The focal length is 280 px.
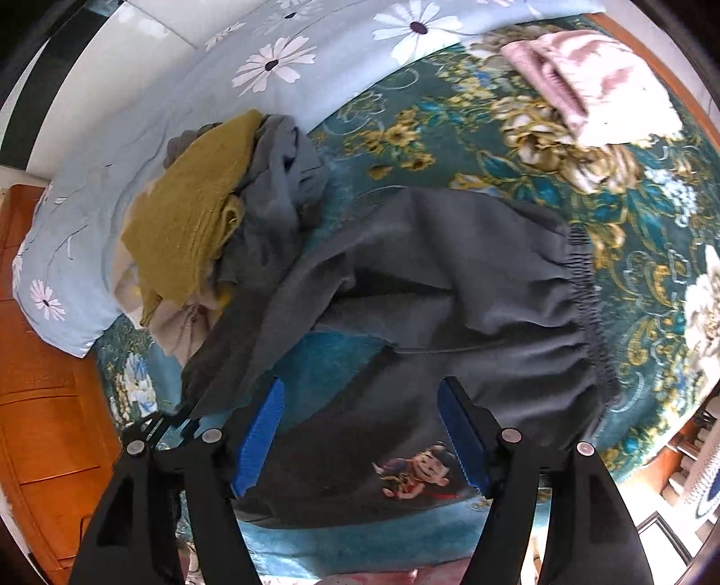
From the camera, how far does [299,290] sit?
0.294 metres

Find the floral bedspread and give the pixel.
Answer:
(630, 216)

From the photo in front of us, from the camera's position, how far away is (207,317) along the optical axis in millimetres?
432

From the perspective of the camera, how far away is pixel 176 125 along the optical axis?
471 millimetres

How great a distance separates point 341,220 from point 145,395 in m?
0.667

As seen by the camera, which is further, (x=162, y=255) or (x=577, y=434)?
(x=162, y=255)

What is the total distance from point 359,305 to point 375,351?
3.07 inches

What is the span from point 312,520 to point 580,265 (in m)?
0.514

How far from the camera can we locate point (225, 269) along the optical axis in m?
0.375

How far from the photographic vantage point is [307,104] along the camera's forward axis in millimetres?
356

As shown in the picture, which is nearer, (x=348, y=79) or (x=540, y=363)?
(x=540, y=363)

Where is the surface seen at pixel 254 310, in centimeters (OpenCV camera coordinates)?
(-14.7, 0.1, 36.8)

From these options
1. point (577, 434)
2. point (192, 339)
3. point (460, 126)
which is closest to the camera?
point (577, 434)

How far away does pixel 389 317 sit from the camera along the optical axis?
28.2 cm

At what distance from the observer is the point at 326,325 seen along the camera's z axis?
306 mm

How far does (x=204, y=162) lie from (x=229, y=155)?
0.042 meters

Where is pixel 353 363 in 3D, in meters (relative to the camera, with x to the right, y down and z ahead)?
(-0.007, 0.069, 0.351)

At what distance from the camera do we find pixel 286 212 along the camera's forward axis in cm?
30.5
